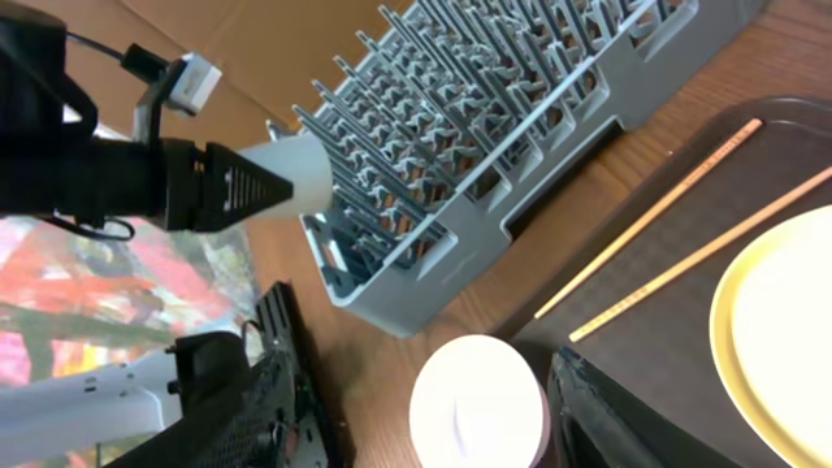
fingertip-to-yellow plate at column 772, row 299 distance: 31 cm
